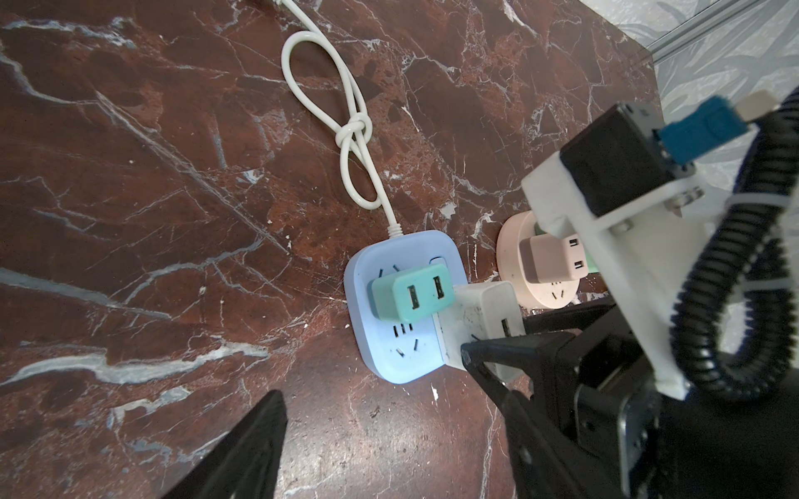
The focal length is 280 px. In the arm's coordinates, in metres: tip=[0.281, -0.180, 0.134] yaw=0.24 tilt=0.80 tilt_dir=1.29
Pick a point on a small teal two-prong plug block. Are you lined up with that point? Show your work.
Small teal two-prong plug block: pixel (414, 292)
Where the gripper would land, going straight down: (315, 358)
Offset right in the image ~ 0.038 m
Offset up in the image ~ 0.040 m
Image right, in the arm's axes = (cos(yaw), sin(yaw)) = (cos(0.24), sin(0.24)) = (0.971, 0.238)
Image up, in the arm's axes = (-sin(yaw), cos(yaw)) = (-0.238, 0.971)
Move = offset right * image right + offset up * image up = 0.038 * (0.971, 0.238) + 0.040 * (-0.238, 0.971) = (0.027, 0.048) m
Goal = tip + move = (0.281, -0.180) + (0.027, 0.048) = (0.308, -0.132) m
Length of the move = sqrt(0.027**2 + 0.048**2) = 0.055 m
Lined up (within 0.02 m)? 0.055 >= 0.02, so no
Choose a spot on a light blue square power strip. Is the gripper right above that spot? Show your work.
Light blue square power strip: pixel (400, 350)
Where the gripper would land, going straight down: (315, 358)
Offset right in the image ~ 0.053 m
Offset up in the image ~ 0.005 m
Image right, in the arm's axes = (cos(yaw), sin(yaw)) = (cos(0.24), sin(0.24)) = (0.971, 0.238)
Image up, in the arm's axes = (-sin(yaw), cos(yaw)) = (-0.238, 0.971)
Move = offset right * image right + offset up * image up = 0.053 * (0.971, 0.238) + 0.005 * (-0.238, 0.971) = (0.050, 0.017) m
Goal = tip + move = (0.281, -0.180) + (0.050, 0.017) = (0.331, -0.163) m
Length of the move = sqrt(0.050**2 + 0.017**2) = 0.053 m
Lined up (within 0.02 m)? 0.053 >= 0.02, so no
